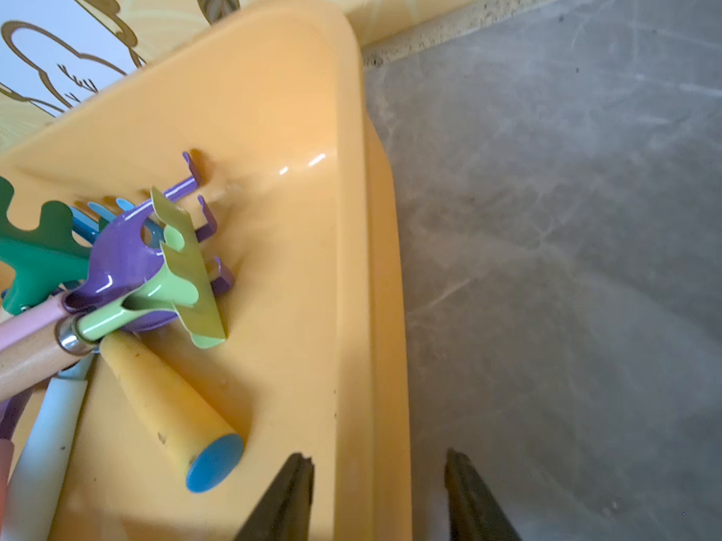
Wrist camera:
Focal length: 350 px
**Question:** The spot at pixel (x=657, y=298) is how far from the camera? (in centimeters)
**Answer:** 11.4cm

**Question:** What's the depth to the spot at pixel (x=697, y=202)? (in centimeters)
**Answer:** 11.6cm

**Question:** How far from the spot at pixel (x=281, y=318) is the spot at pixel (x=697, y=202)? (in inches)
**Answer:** 6.6in

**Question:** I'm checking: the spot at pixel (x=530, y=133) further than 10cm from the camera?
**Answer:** Yes

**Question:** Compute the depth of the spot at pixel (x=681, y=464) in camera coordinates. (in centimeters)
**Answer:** 10.0cm

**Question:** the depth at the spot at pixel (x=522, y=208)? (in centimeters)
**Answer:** 14.1cm

